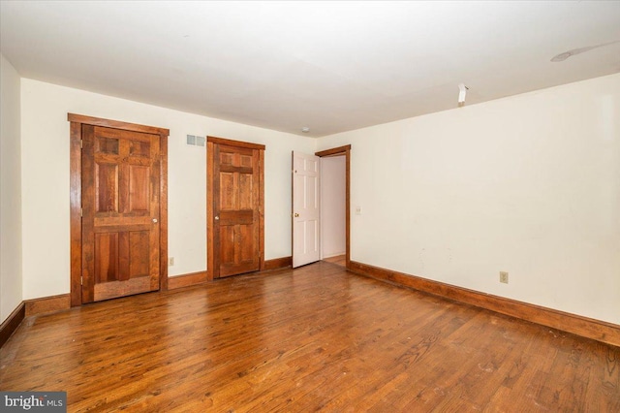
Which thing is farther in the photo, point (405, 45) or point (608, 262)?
point (608, 262)

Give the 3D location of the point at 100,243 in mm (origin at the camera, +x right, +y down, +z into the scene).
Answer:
(-2560, 455, 3303)

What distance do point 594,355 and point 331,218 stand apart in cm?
426

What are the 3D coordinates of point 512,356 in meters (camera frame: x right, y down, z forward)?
(1.70, 1.25, 2.26)

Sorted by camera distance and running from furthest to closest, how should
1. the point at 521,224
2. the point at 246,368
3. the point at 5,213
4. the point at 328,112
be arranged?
the point at 328,112 → the point at 521,224 → the point at 5,213 → the point at 246,368

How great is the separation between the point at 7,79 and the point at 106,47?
45.3 inches

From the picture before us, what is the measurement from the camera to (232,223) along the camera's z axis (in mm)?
4398

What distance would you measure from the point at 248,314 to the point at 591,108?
13.3 feet

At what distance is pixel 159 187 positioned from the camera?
369cm

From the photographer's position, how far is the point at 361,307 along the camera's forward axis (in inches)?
127

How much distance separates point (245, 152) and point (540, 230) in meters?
4.06

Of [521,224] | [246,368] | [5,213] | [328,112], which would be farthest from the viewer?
[328,112]

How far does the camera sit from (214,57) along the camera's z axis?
2.31 meters

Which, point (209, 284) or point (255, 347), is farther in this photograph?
point (209, 284)

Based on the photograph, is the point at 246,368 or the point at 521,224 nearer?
the point at 246,368

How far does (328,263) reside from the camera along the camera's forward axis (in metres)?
5.39

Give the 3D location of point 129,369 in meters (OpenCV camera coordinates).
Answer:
(-1.36, 1.22, 2.03)

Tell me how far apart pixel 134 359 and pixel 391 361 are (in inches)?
81.3

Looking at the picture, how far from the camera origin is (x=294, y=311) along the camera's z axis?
10.1 feet

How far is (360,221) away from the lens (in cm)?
480

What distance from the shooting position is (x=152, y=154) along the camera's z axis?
3627 mm

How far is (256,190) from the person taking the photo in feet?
15.3

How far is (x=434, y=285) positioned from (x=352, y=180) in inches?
86.1
